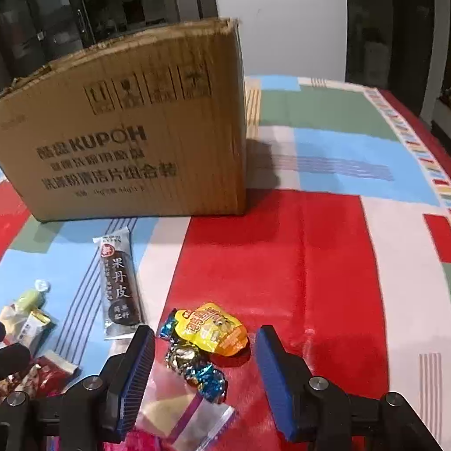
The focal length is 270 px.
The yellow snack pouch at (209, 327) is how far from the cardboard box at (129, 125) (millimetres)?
142 mm or so.
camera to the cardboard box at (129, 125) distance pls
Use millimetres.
I'd estimate 163 mm.
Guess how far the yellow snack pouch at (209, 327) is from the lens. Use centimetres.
Roughly 15.5 cm.
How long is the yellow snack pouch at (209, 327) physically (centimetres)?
close to 4.7 cm
